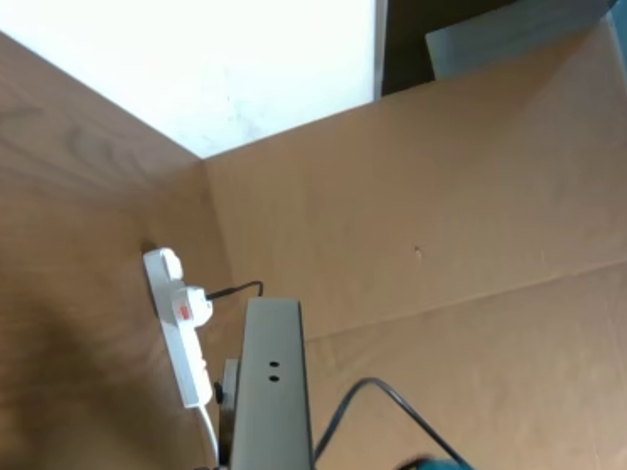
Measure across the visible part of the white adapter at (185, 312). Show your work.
True size ≈ 20.8 cm
Endpoints: (167, 248), (210, 399)
Size in pixels = √((210 - 167)² + (399 - 248)²) = 157 px
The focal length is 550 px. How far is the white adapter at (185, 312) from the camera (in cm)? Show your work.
Depth = focal length × true size / size in pixels = 550 × 20.8 / 157 = 72.9 cm
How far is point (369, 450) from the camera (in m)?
1.061
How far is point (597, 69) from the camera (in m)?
0.926
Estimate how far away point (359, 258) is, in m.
1.055
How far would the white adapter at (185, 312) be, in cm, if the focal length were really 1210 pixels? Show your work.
Depth = focal length × true size / size in pixels = 1210 × 20.8 / 157 = 160.3 cm
